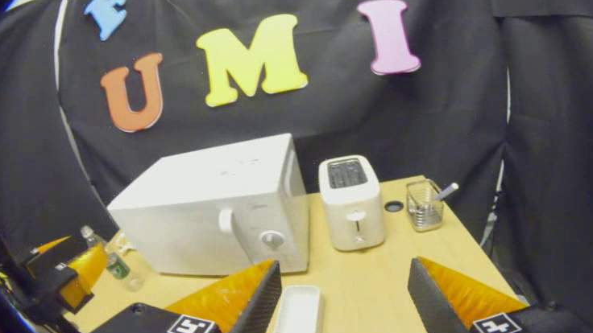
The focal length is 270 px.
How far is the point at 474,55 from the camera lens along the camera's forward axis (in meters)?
0.67

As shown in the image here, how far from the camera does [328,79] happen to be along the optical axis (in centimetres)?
80.1

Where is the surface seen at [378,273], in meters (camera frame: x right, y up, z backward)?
(0.164, -0.256, -0.476)

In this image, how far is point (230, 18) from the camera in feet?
2.45

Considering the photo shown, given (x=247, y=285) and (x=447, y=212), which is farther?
(x=447, y=212)

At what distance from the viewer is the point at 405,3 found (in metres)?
0.64

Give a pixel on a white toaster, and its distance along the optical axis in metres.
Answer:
(351, 203), 0.502 metres

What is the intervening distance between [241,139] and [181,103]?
28.3 cm

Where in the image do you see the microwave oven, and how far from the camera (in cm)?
(219, 207), 44.5 cm

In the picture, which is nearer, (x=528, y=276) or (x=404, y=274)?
(x=404, y=274)

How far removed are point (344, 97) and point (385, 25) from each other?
32.1cm

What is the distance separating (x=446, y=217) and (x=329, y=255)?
0.33 m

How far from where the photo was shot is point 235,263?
51.4 cm

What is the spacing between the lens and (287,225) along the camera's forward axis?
0.46 metres

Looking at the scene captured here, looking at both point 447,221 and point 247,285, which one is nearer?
point 247,285

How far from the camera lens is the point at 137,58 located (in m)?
0.79

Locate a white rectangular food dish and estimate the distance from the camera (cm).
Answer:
(298, 318), 39.6 cm

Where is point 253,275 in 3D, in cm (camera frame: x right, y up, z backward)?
(-2.5, -6.5, -12.4)

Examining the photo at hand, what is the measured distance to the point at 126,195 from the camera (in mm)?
523

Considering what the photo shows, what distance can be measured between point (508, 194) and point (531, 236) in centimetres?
24.3
